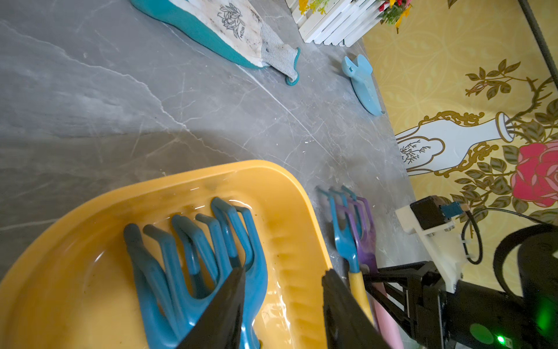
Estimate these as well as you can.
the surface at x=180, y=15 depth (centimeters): 19
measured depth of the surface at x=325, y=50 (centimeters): 41
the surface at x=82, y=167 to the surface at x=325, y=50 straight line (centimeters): 43
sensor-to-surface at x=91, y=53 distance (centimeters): 15
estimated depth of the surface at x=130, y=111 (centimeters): 16
